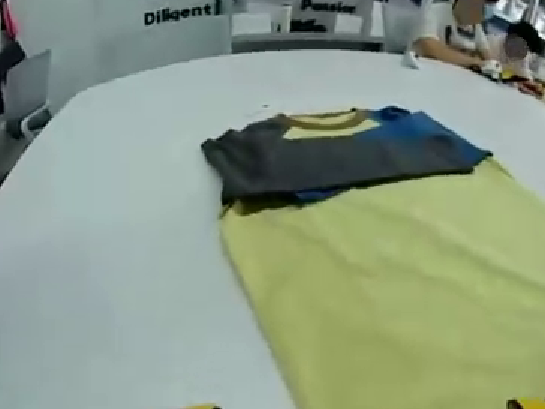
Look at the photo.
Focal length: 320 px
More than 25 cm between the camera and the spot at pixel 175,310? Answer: no
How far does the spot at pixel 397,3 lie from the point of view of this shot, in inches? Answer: 99.6 in
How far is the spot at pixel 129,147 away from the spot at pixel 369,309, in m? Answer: 0.383 m
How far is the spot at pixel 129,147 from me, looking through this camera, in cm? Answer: 41.6 cm
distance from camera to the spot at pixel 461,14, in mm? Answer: 1158 mm
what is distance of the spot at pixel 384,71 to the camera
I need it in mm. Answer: 787 mm
